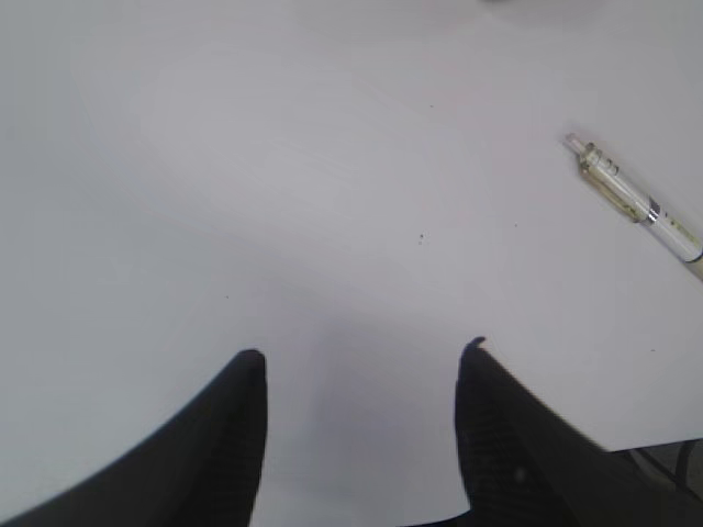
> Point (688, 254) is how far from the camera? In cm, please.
28.7 cm.
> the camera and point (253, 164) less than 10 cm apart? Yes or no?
No.
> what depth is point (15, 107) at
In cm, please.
25.3 cm.
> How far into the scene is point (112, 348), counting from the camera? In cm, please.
26.4 cm.
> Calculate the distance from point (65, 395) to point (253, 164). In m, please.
0.144 m.
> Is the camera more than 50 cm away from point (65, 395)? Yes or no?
No.
